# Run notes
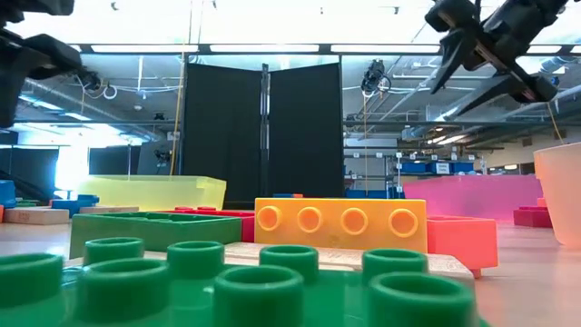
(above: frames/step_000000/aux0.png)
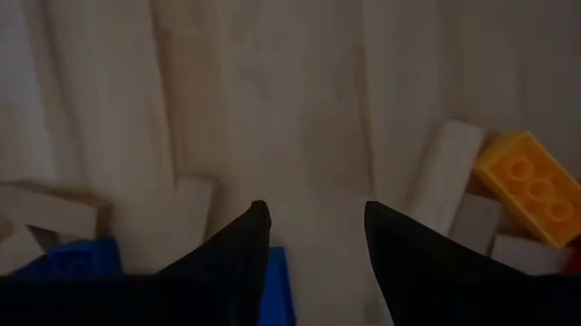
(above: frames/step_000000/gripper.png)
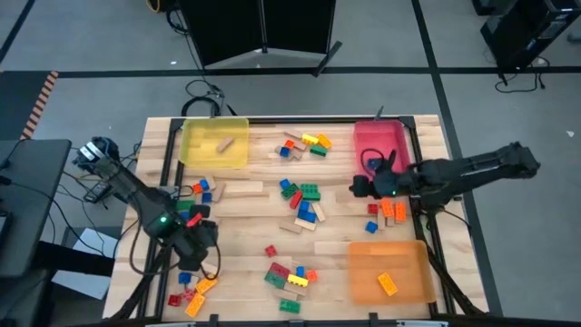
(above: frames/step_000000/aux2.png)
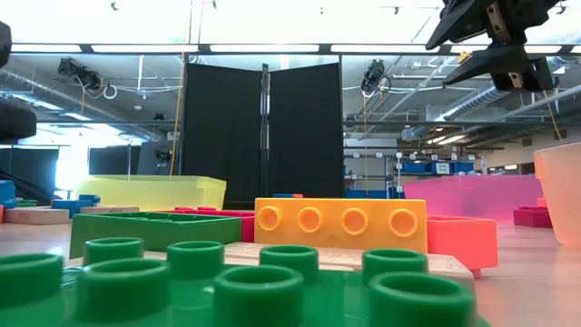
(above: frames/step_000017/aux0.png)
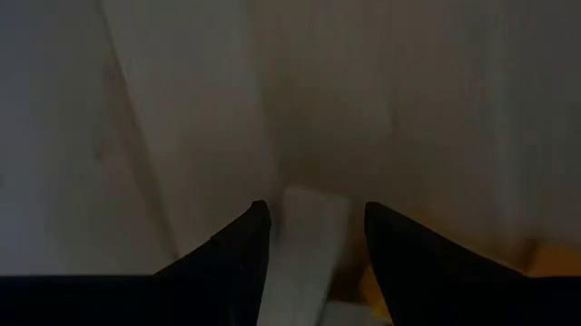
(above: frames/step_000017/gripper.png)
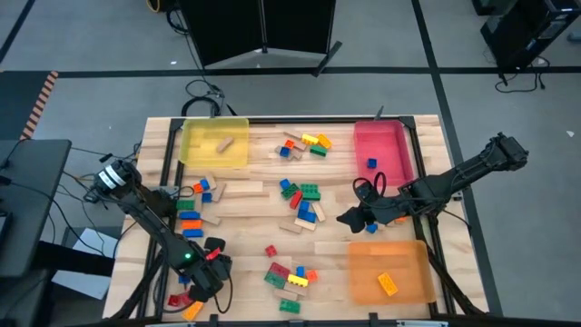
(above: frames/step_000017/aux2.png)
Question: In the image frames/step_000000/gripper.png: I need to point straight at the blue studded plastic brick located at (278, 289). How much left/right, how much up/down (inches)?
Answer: Move 0.8 inches to the left and 3.2 inches down to align with the blue studded plastic brick located at (278, 289).

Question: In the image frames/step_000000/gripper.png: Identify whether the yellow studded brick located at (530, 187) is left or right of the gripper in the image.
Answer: Looks like right.

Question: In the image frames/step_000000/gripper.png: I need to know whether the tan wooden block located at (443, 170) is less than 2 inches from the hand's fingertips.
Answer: no

